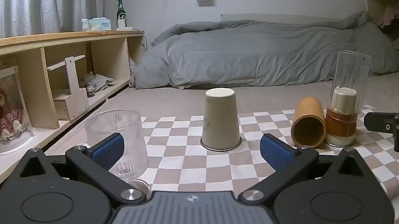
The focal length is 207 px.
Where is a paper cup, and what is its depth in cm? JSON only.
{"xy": [220, 119], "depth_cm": 37.2}
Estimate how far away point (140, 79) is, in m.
1.067
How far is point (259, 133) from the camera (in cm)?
42.0
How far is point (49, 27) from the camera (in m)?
0.837
